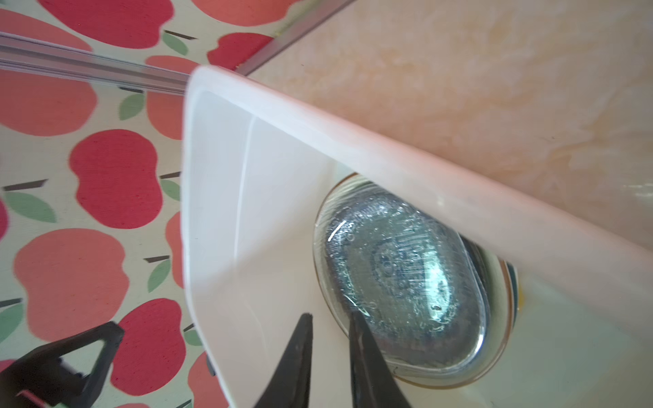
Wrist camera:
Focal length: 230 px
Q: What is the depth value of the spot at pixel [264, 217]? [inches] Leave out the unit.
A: 9.8
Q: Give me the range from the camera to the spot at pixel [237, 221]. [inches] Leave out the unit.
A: 8.9
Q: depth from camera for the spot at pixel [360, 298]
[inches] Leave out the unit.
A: 8.9
